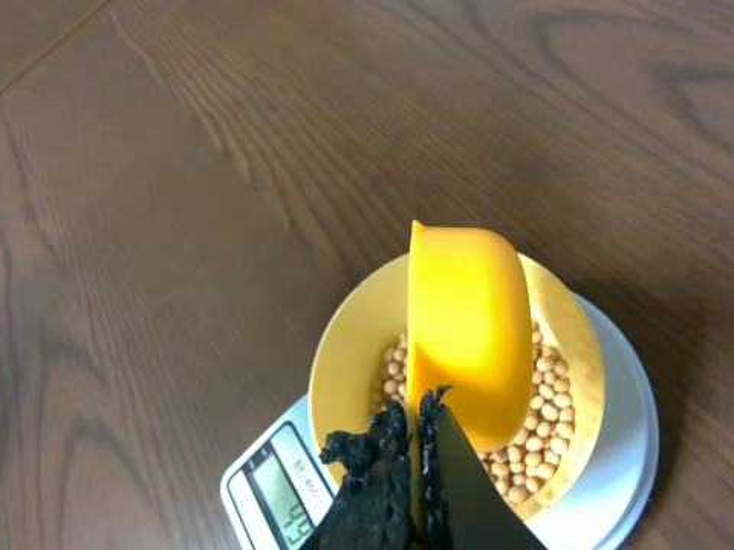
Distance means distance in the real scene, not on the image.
The spot at pixel (580, 320) from the spot at pixel (600, 459), distance? Reply in plain English.
The estimated distance from the spot at pixel (600, 459) to the spot at pixel (580, 320) is 6.4 centimetres.
For the log: distance between the spot at pixel (516, 269) and the spot at pixel (129, 106)? Reply in plain English.
The spot at pixel (129, 106) lies at a distance from the spot at pixel (516, 269) of about 56.1 centimetres.
Distance from the spot at pixel (208, 523) to the spot at pixel (405, 486)? Reply in plain English.
Measured point to point, the spot at pixel (405, 486) and the spot at pixel (208, 523) are 27.8 centimetres apart.
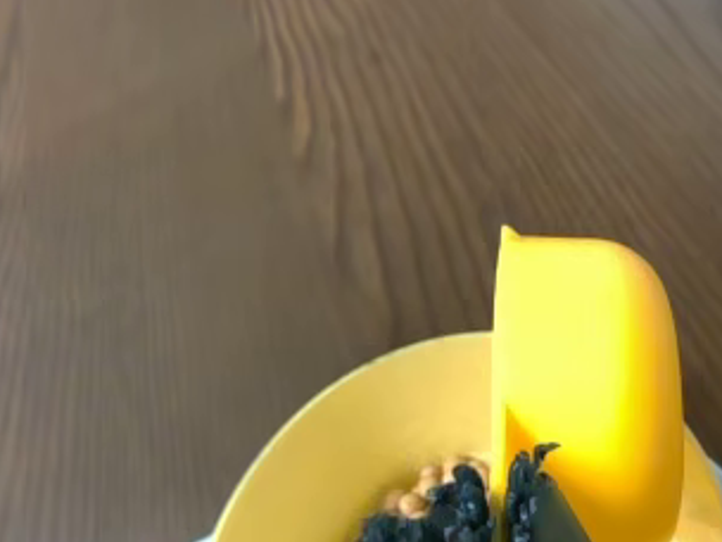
The spot at pixel (385, 153) from the spot at pixel (276, 127), distance? Reply in plain English.
The estimated distance from the spot at pixel (276, 127) to the spot at pixel (385, 153) is 8.0 centimetres.
For the log: distance between the spot at pixel (340, 24) and the spot at pixel (571, 379)? Reply in plain English.
The spot at pixel (571, 379) lies at a distance from the spot at pixel (340, 24) of about 42.1 centimetres.
Distance from the spot at pixel (231, 127) to the spot at pixel (345, 205)? Reply in plain English.
Measured point to point, the spot at pixel (345, 205) and the spot at pixel (231, 127) are 11.8 centimetres apart.
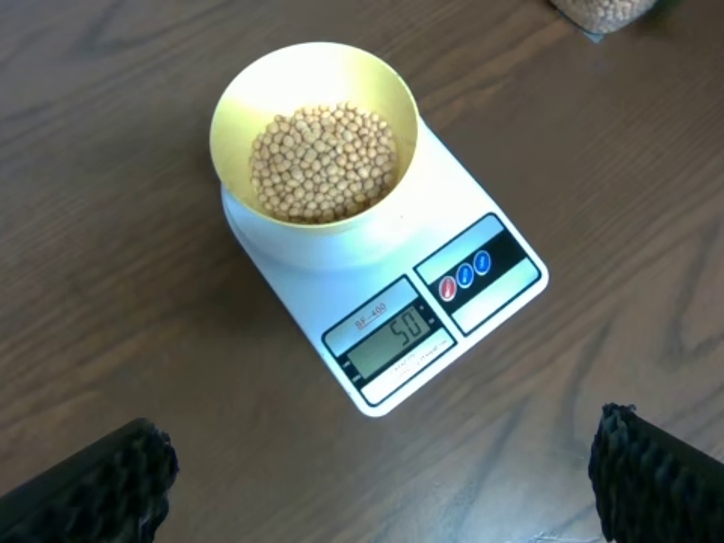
The spot at pixel (537, 178) from the spot at pixel (156, 367), distance? Reply in plain English.
The estimated distance from the spot at pixel (156, 367) to the spot at pixel (537, 178) is 29.6 centimetres.
For the log: distance between the spot at pixel (602, 489) and the spot at pixel (279, 245)? Reply in plain English.
The spot at pixel (279, 245) lies at a distance from the spot at pixel (602, 489) of about 24.0 centimetres.
Distance from the spot at pixel (174, 67) to the spot at pixel (617, 73)? Reply in plain English.
Measured point to point, the spot at pixel (617, 73) and the spot at pixel (174, 67) are 35.4 centimetres apart.
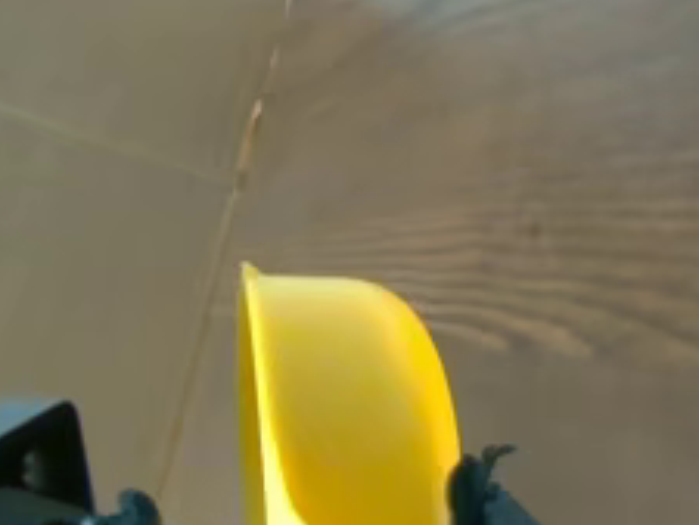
The spot at pixel (473, 178) from the spot at pixel (206, 94), distance? Reply in plain English.
The estimated distance from the spot at pixel (206, 94) to the spot at pixel (473, 178) is 40.2 centimetres.
For the log: distance between the spot at pixel (175, 88) and the spot at pixel (1, 479)? Reply in plain English.
The spot at pixel (1, 479) lies at a distance from the spot at pixel (175, 88) of about 74.4 centimetres.
Distance from the spot at pixel (650, 262) to the spot at pixel (184, 420)? Reply in plain English.
Measured point to point, the spot at pixel (184, 420) and the spot at pixel (650, 262) are 53.0 centimetres apart.
